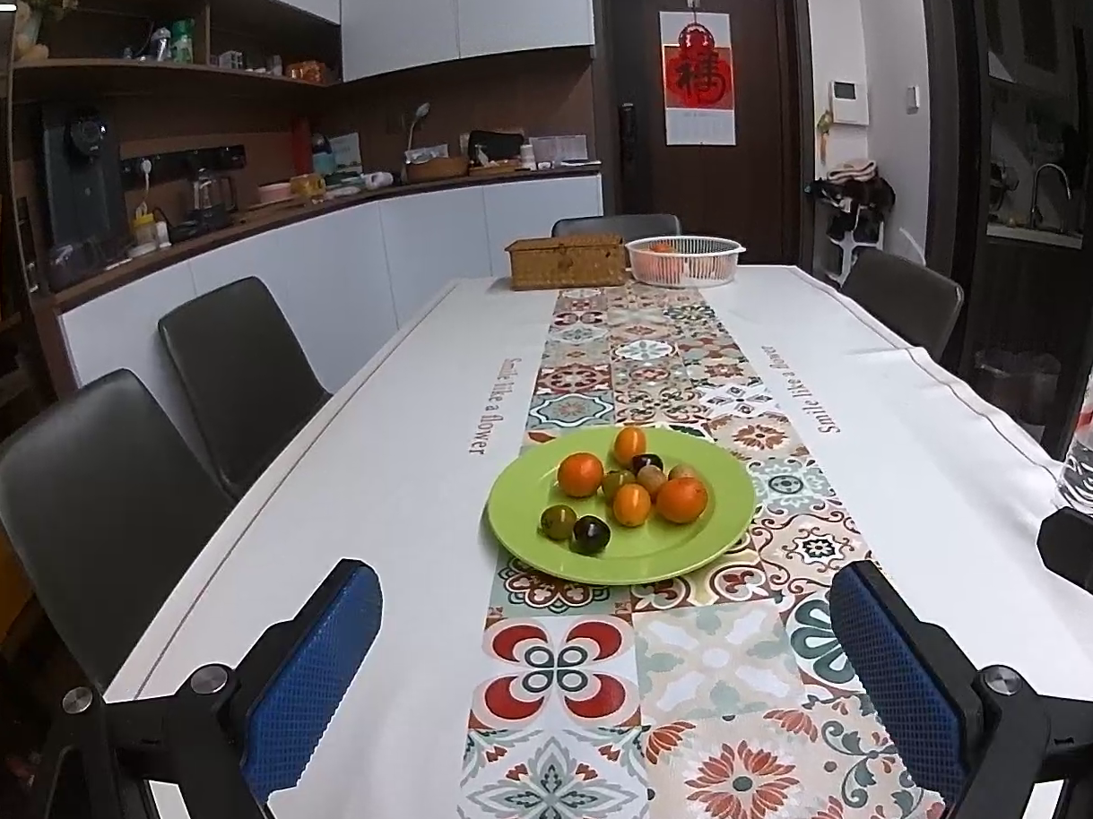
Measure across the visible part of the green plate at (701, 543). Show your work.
Real size ~ 22.1 cm
Edge pixels: (485, 505), (757, 505)
Size in the image = 757 - 485 = 272 px
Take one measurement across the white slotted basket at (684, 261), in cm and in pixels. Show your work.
Real size ~ 24.2 cm
Edge pixels: (629, 261), (738, 261)
Size in the image = 738 - 629 = 109 px
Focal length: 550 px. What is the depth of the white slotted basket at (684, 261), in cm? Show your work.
Depth = focal length * real size / size in the image = 550 * 24.2 / 109 = 122.1 cm
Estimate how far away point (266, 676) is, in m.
0.07
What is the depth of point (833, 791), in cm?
21.9
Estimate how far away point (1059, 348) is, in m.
1.97
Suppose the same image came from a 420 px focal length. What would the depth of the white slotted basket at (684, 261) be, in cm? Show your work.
Depth = focal length * real size / size in the image = 420 * 24.2 / 109 = 93.2 cm
